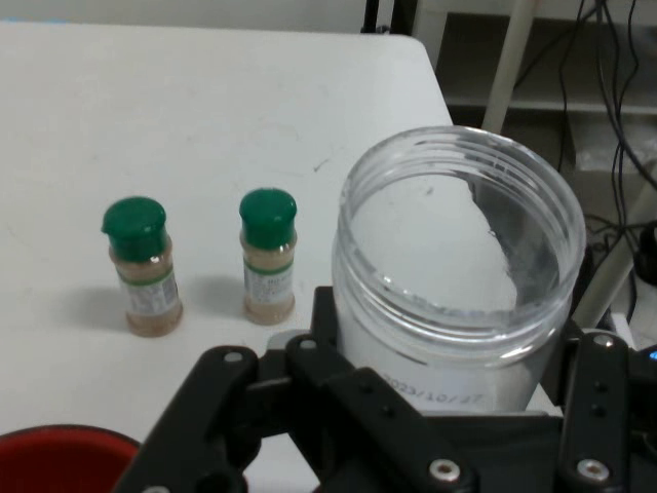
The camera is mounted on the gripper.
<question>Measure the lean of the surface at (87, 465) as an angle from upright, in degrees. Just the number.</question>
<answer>20</answer>
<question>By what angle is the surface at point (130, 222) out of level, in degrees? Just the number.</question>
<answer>5</answer>
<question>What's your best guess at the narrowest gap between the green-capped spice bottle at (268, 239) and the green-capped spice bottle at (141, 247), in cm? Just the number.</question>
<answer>4.3</answer>
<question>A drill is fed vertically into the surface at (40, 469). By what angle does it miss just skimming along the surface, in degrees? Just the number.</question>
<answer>18</answer>
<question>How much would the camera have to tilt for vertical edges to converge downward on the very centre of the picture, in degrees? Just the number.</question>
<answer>44</answer>
